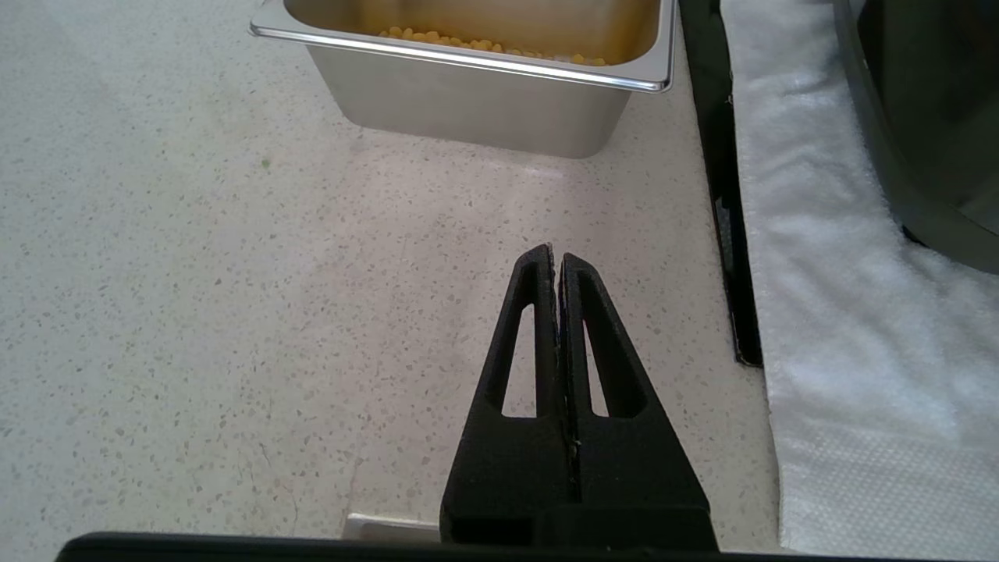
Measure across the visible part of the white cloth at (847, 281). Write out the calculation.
Physical size: about 12.6 cm
Endpoints: (754, 292), (971, 267)
Size in pixels = sqrt((971 - 754)^2 + (292 - 267)^2) = 218 px
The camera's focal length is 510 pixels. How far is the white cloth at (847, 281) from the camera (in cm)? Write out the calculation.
Depth = focal length * physical size / size in pixels = 510 * 12.6 / 218 = 29.5 cm
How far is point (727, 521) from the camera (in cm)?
23.6
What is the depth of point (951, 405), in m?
0.254
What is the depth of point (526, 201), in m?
0.309
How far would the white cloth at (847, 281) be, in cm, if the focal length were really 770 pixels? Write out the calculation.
Depth = focal length * physical size / size in pixels = 770 * 12.6 / 218 = 44.5 cm
